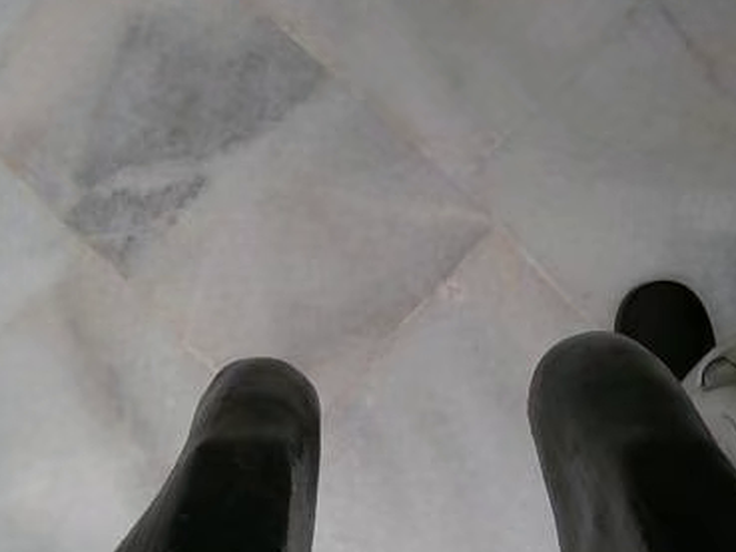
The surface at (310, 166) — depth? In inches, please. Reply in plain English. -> The distance between the lens and the surface at (310, 166) is 25.5in.
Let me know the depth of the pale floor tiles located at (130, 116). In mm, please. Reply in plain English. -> The pale floor tiles located at (130, 116) has a depth from the camera of 684mm.
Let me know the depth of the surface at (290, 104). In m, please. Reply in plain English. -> In camera coordinates, the surface at (290, 104) has a depth of 0.652m.
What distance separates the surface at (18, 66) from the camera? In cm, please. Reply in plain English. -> The depth of the surface at (18, 66) is 70.8cm.
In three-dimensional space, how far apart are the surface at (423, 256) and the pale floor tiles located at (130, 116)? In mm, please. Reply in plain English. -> The actual distance between the surface at (423, 256) and the pale floor tiles located at (130, 116) is close to 270mm.
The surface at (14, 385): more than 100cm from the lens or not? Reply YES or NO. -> NO
